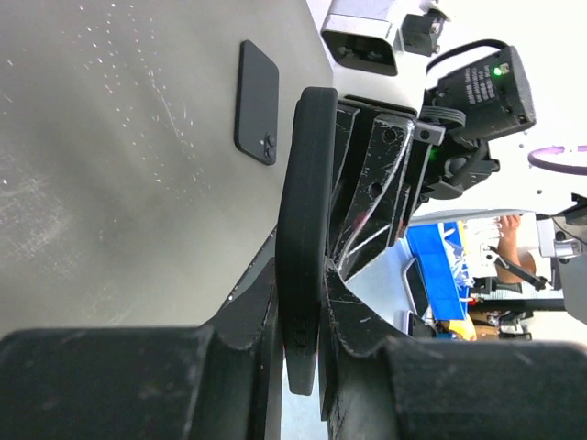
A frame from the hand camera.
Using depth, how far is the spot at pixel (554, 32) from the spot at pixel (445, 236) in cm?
60.1 cm.
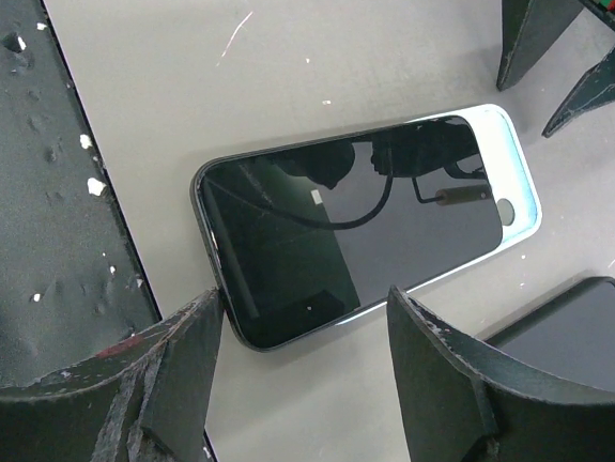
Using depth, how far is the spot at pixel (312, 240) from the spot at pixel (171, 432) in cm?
9.7 cm.
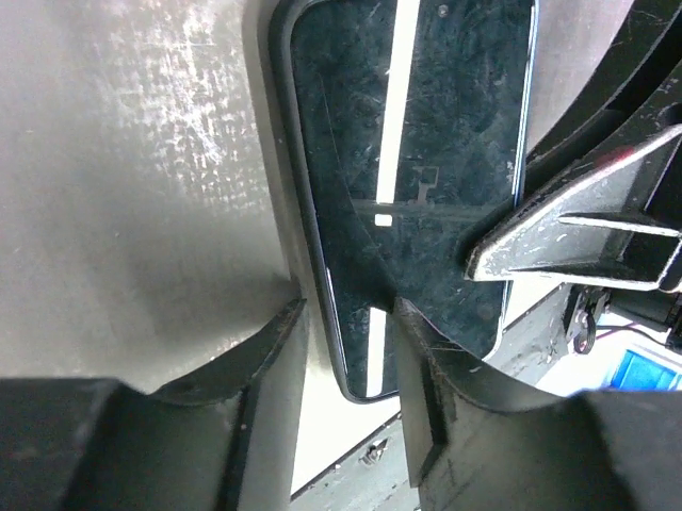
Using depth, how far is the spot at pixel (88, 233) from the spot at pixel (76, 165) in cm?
1.6 cm.
